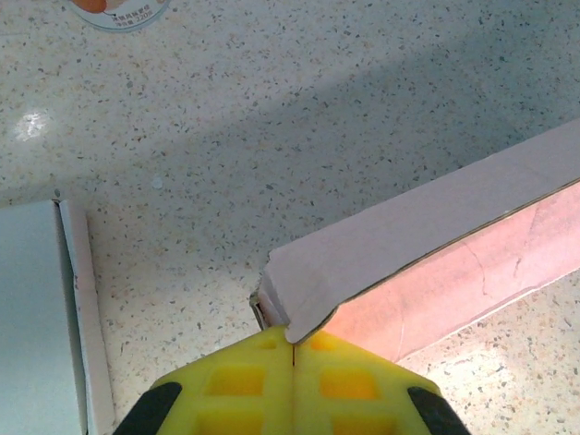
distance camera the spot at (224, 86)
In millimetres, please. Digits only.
243

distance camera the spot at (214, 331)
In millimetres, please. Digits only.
221

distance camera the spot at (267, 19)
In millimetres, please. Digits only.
250

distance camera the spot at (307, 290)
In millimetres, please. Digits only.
91

